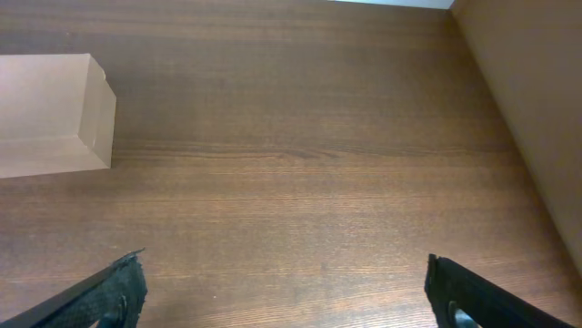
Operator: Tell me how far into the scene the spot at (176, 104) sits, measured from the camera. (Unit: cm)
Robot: Maybe 51 centimetres.
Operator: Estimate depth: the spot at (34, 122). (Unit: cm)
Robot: The spot at (34, 122) sits about 34 centimetres away.
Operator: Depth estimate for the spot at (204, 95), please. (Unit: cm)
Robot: 53 centimetres, roughly.
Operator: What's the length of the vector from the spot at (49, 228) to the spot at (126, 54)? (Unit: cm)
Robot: Around 33 centimetres, point to point.
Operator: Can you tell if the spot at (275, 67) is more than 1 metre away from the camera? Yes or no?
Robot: No.
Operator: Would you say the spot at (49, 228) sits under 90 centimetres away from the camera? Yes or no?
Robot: Yes.
